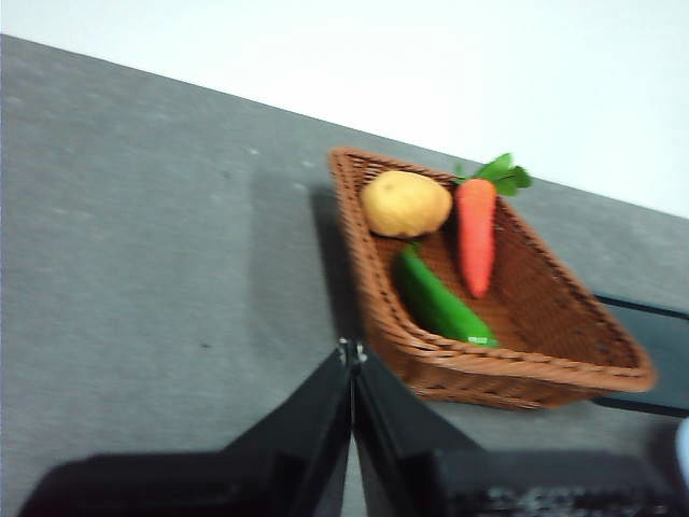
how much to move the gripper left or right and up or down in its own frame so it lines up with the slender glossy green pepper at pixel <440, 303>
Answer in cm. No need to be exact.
The alignment correction needed for the slender glossy green pepper at pixel <440, 303> in the gripper's frame is 6 cm to the right and 8 cm down.
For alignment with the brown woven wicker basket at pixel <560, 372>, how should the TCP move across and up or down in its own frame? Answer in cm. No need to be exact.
To line the gripper up with the brown woven wicker basket at pixel <560, 372> in its own frame, it should move 12 cm to the right and 9 cm down.
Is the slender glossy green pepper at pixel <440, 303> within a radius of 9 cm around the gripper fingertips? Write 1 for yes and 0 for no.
0
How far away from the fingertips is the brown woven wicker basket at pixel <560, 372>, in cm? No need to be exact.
The brown woven wicker basket at pixel <560, 372> sits 19 cm from the gripper's fingertips.
